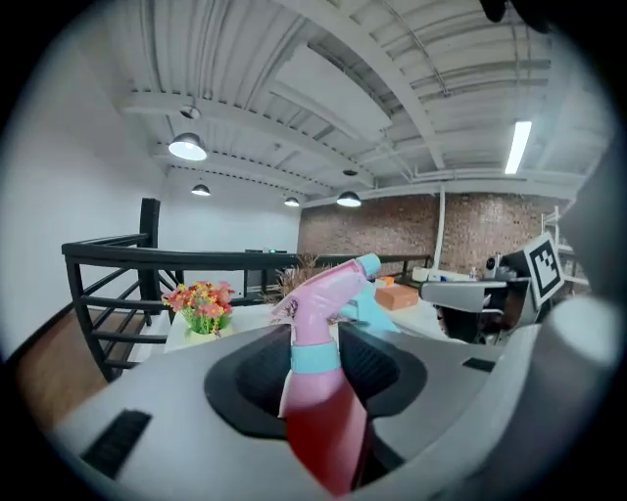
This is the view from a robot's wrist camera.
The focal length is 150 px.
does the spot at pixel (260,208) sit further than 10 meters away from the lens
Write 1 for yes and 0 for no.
0

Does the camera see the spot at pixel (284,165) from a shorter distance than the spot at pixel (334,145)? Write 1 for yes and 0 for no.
0

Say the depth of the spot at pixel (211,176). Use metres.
5.3 meters

